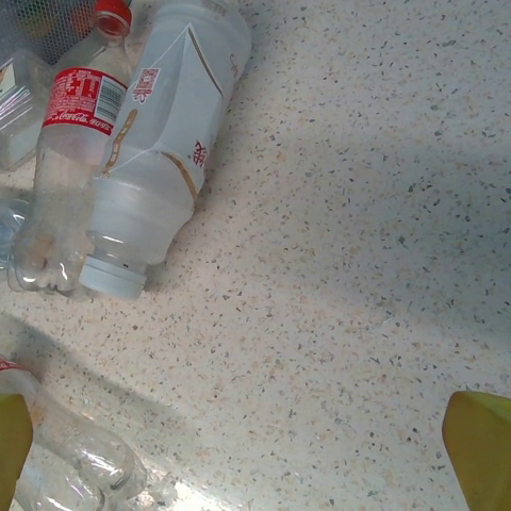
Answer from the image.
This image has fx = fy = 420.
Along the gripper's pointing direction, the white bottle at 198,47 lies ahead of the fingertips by 0.219m.
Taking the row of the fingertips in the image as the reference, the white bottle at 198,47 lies above it.
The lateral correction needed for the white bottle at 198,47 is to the left.
